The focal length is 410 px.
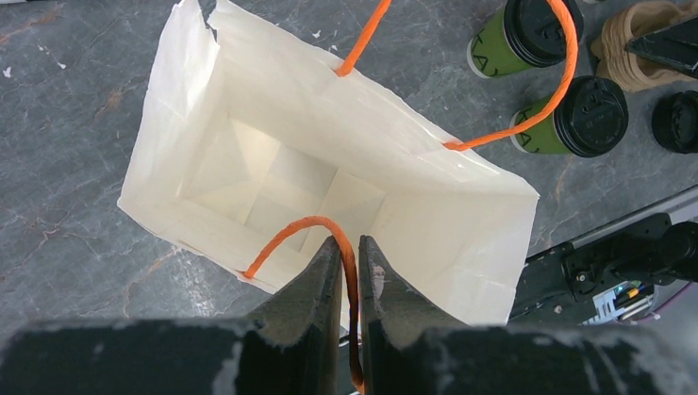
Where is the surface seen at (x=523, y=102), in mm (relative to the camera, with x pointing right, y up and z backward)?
(238, 130, -548)

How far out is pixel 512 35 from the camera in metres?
0.420

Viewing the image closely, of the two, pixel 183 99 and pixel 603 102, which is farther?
pixel 603 102

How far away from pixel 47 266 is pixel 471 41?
549 mm

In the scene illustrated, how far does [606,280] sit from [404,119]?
19.84 inches

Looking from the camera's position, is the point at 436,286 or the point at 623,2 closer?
the point at 436,286

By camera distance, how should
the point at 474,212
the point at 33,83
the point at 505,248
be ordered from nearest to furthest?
the point at 505,248, the point at 474,212, the point at 33,83

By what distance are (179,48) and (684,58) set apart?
1.742ft

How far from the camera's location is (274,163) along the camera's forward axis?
1.525 feet

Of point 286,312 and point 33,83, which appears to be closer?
point 286,312

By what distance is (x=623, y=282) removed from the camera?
58.8cm

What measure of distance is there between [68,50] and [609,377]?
51.9 centimetres

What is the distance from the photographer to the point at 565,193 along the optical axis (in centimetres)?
56.5

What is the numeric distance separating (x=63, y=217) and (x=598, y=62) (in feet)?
2.290

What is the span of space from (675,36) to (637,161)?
0.660ft

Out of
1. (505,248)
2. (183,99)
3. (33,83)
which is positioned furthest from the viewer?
(33,83)

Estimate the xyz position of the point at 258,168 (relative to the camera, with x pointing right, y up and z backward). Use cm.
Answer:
(-10.1, 3.3, -46.1)

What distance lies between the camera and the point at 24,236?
0.407 metres

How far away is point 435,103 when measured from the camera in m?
0.516

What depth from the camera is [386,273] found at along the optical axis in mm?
106

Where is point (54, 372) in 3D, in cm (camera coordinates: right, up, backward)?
(-2.3, -1.4, -3.2)

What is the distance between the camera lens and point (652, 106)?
0.605 m

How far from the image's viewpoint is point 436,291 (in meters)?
0.283
